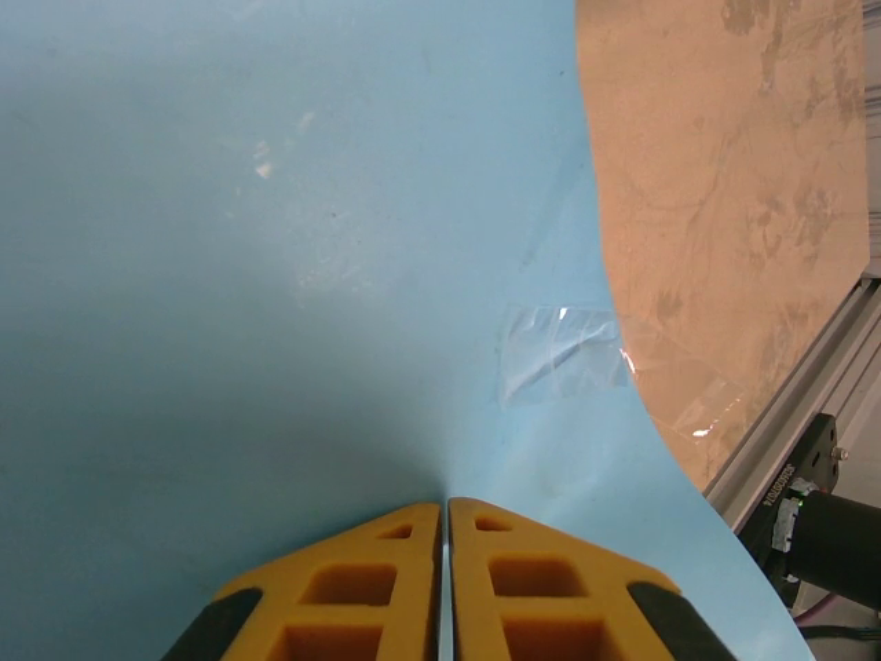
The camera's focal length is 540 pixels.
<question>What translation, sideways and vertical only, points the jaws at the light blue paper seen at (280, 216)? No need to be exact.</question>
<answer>Left by 2 centimetres; up by 6 centimetres.</answer>
